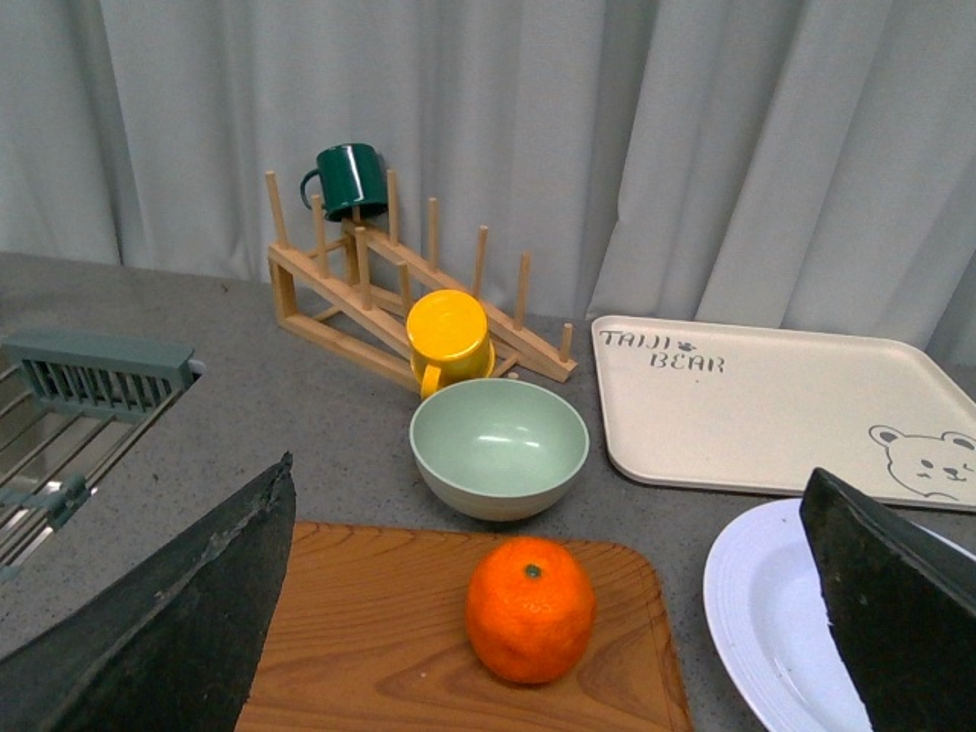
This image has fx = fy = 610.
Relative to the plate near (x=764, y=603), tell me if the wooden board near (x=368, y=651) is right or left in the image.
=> Left.
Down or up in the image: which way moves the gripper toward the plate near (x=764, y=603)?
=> Down.
